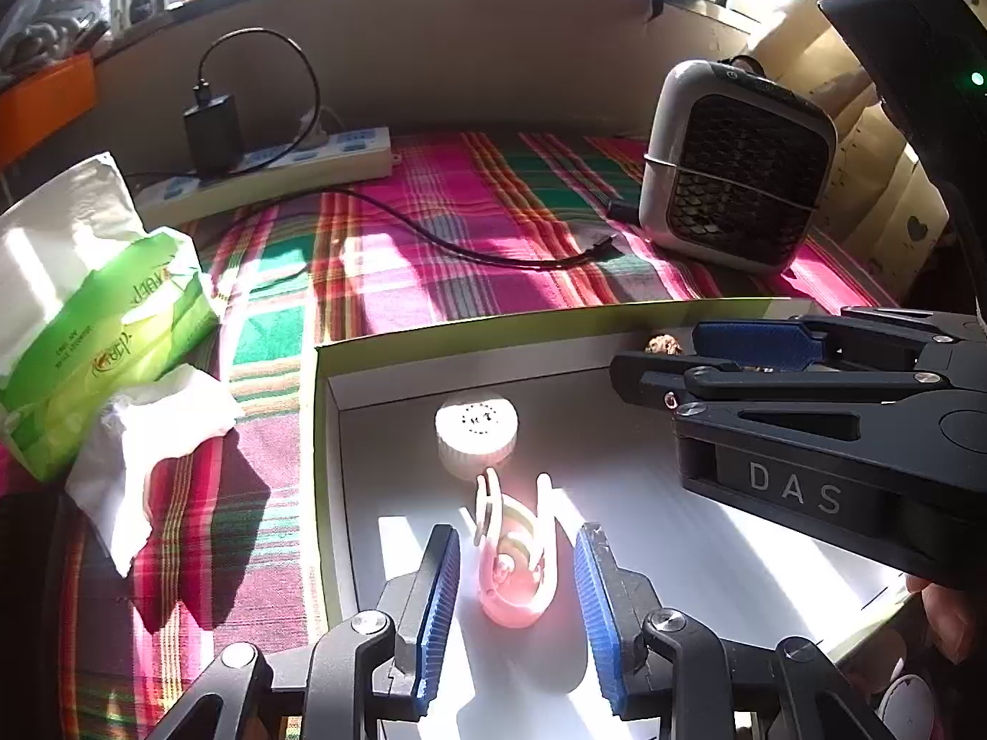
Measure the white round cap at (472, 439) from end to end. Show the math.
Actual size ~ 2.6 cm
Edges: (437, 446), (517, 432)
Apparent size = sqrt((517 - 437)**2 + (446 - 432)**2) = 81 px
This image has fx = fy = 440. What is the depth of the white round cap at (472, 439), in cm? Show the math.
Depth = focal length * actual size / apparent size = 440 * 2.6 / 81 = 14.1 cm
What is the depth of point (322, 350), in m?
0.141
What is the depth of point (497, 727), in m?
0.105
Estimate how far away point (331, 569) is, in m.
0.104
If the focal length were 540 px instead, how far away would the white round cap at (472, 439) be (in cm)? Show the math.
Depth = focal length * actual size / apparent size = 540 * 2.6 / 81 = 17.3 cm
